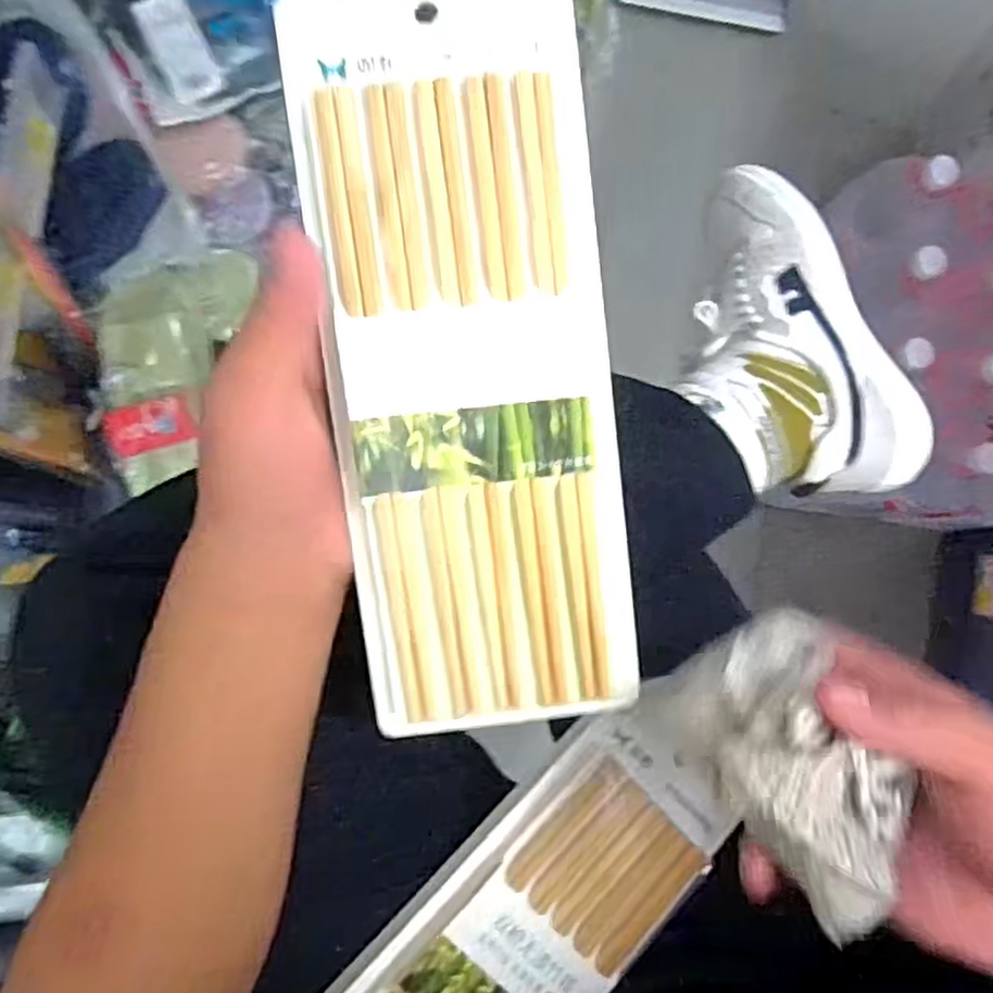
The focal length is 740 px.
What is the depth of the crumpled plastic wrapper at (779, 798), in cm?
26.5
